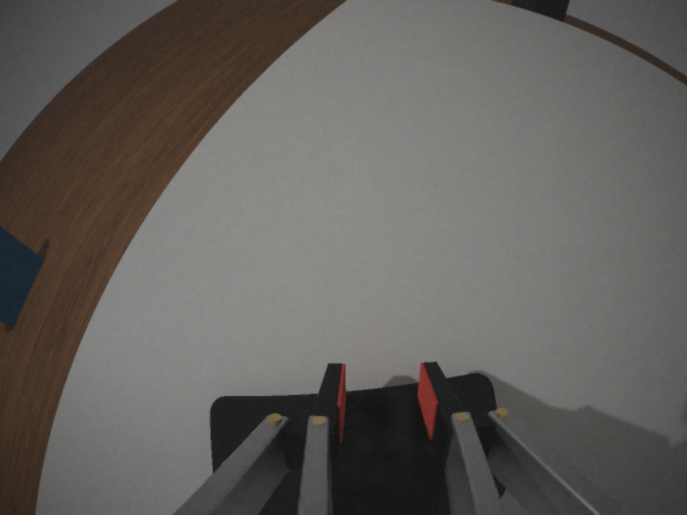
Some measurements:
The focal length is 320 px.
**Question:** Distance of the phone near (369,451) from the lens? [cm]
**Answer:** 13.7 centimetres

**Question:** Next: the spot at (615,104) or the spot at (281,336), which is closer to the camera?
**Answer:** the spot at (281,336)

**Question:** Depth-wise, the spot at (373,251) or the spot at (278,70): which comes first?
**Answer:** the spot at (373,251)

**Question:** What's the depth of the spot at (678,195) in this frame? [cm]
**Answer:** 19.7 centimetres

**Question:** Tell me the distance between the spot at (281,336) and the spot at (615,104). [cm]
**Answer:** 45.9 centimetres

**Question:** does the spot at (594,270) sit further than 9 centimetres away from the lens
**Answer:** yes

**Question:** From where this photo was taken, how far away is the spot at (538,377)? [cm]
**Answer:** 15.0 centimetres

